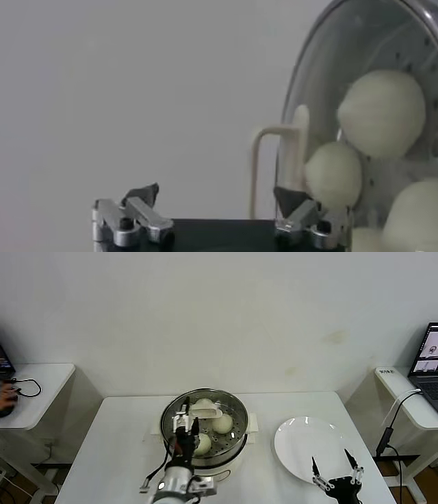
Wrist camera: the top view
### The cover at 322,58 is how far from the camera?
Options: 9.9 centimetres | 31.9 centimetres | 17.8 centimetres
31.9 centimetres

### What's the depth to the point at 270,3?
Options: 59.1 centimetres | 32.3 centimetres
59.1 centimetres

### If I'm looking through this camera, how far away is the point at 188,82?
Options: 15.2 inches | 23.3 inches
23.3 inches

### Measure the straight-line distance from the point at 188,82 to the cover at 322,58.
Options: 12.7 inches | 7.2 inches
12.7 inches

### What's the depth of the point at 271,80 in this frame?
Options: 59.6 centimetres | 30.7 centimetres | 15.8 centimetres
59.6 centimetres

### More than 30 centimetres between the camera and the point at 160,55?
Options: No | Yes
Yes

